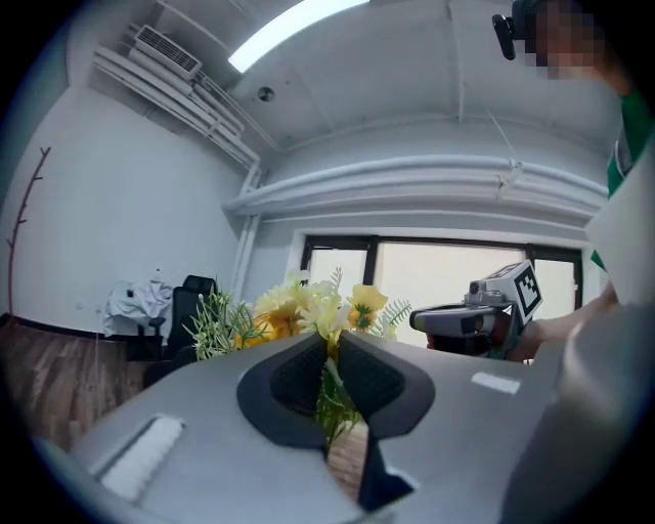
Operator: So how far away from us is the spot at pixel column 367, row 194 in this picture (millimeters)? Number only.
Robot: 1250
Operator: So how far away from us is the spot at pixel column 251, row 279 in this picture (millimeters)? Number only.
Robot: 2046
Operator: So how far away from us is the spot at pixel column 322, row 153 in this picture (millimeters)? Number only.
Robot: 1839
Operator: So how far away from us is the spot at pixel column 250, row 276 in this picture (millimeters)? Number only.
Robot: 2074
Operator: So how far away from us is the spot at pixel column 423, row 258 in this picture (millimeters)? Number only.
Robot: 1477
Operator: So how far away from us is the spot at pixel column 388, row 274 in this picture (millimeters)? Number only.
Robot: 1609
